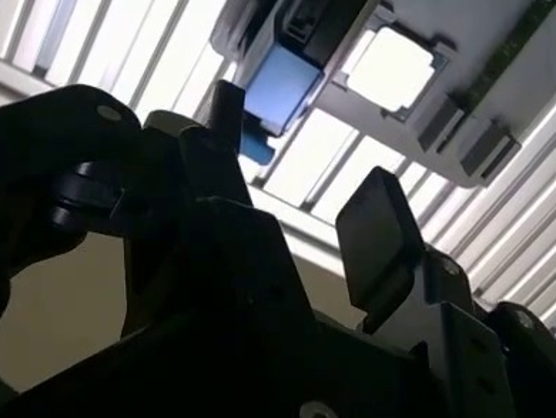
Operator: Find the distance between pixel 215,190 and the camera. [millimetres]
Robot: Roughly 102 millimetres
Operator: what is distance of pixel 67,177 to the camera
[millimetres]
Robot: Roughly 93 millimetres
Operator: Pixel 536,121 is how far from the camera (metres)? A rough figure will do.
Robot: Roughly 0.37 metres
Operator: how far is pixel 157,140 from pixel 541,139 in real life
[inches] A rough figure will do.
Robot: Roughly 13 inches
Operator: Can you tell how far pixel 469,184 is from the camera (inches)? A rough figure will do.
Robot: Roughly 15 inches
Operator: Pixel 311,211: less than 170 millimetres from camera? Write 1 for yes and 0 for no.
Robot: 0
